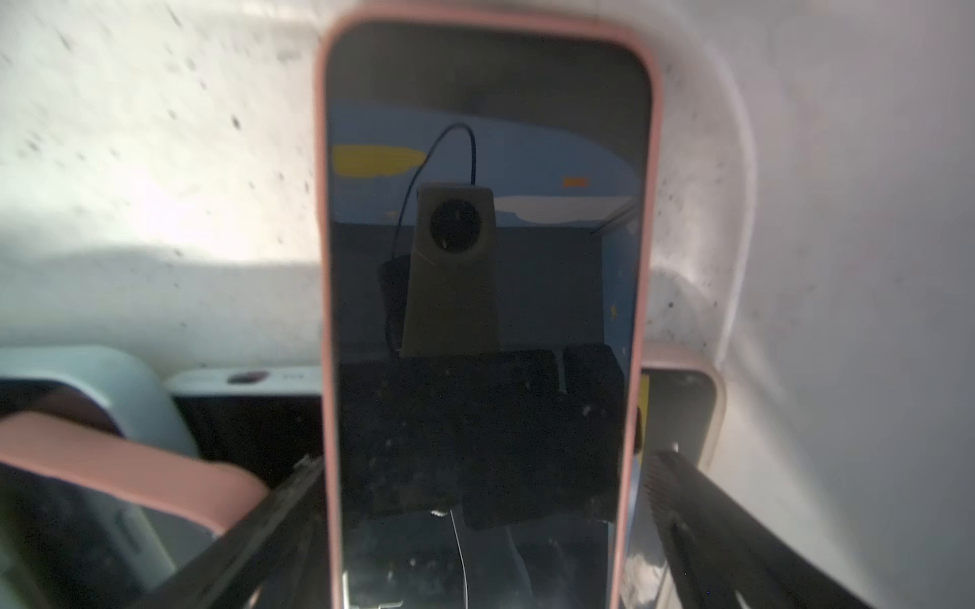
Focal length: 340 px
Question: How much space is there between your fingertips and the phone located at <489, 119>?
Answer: ~8.7 cm.

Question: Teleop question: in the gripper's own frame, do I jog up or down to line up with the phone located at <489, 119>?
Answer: Up.

